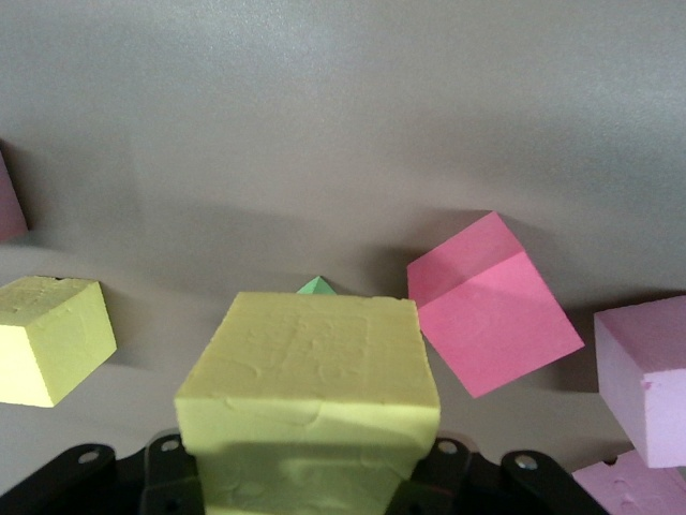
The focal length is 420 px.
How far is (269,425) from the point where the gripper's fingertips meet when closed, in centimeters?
5.7

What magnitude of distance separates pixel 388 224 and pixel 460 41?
0.332ft

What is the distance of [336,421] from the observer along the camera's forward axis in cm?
11.0

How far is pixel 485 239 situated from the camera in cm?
21.0

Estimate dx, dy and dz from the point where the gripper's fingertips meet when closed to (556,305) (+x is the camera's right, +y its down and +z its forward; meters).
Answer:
(0.105, -0.043, 0.022)

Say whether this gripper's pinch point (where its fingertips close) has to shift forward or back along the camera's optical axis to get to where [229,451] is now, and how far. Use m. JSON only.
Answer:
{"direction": "back", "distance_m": 0.050}

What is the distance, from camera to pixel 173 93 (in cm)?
23.2

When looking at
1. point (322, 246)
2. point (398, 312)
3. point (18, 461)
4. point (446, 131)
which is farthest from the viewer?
point (18, 461)

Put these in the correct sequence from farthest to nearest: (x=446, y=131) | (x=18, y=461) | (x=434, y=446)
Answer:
1. (x=18, y=461)
2. (x=446, y=131)
3. (x=434, y=446)

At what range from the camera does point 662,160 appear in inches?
8.34

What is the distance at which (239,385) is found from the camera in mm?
110

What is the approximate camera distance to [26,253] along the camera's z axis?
28.9 cm

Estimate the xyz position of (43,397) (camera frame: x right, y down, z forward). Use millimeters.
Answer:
(-187, 83, 254)

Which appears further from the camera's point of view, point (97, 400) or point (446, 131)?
point (97, 400)

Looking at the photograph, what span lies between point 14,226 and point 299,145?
0.200 m

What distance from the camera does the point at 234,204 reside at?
25.3cm

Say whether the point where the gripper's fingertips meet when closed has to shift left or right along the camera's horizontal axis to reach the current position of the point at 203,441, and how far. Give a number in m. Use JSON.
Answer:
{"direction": "left", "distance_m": 0.029}

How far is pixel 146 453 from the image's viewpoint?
11.0 cm

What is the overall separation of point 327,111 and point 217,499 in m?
0.185

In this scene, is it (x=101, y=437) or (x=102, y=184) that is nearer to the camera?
(x=102, y=184)

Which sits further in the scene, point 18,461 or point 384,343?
point 18,461

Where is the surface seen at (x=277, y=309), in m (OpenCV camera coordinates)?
(-0.025, 0.017, 0.150)

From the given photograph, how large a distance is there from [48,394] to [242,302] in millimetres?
187

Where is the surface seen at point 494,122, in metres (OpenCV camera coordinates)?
(0.077, -0.073, 0.215)

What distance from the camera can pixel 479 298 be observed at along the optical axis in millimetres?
190

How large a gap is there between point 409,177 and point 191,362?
20.7 cm

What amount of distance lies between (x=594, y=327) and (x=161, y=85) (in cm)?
29.3
